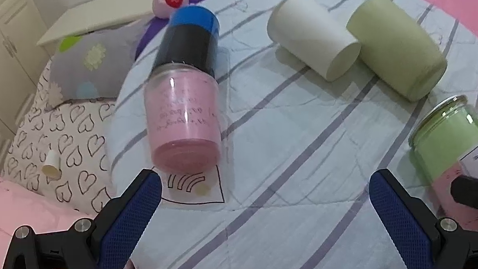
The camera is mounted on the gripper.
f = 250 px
Question: Measure the straight-line distance from the blue cap at [195, 15] to the white paper cup at [300, 24]. No need to be exact. Reply in plain English.
Answer: roughly 116 millimeters

Question: Okay, and how long is the white paper cup at [300, 24]? No need to be exact. Reply in plain English.
Answer: 102 millimeters or so.

